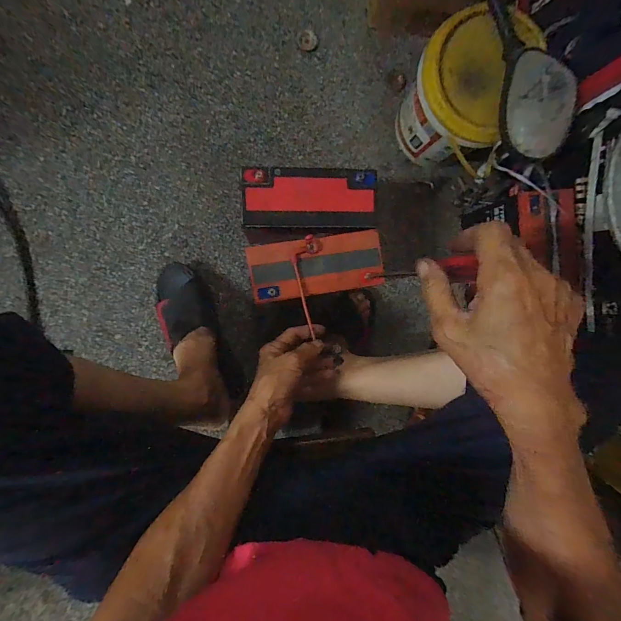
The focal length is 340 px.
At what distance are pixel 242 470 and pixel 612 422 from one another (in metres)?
0.53

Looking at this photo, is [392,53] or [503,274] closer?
[503,274]

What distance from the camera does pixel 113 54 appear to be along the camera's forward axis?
1.812 feet

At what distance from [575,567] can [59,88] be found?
840mm

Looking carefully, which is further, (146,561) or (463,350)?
(146,561)

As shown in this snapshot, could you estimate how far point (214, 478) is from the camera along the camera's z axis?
0.31m

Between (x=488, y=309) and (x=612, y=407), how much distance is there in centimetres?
45.7

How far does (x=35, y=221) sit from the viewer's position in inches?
21.67

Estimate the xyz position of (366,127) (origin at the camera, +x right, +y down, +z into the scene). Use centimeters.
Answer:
(10.0, -32.7, 61.1)

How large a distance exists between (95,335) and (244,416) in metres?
0.38

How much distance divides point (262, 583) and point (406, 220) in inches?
23.80

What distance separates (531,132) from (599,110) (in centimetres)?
10.3

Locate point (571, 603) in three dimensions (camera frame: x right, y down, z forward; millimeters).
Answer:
(176, 198, 231)

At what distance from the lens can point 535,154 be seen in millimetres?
432

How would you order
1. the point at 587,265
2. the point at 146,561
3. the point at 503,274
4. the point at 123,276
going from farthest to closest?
the point at 123,276, the point at 587,265, the point at 146,561, the point at 503,274

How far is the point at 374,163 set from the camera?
2.023 ft

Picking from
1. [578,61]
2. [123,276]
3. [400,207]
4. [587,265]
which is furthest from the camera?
[400,207]

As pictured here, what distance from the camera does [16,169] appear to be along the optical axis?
542 mm

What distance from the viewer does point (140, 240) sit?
1.884ft

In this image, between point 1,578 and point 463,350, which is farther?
point 1,578

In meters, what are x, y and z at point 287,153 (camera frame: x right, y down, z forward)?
(-0.040, -0.273, 0.595)

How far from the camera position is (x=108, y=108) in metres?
0.55

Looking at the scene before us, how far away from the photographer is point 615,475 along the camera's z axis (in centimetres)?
48.5
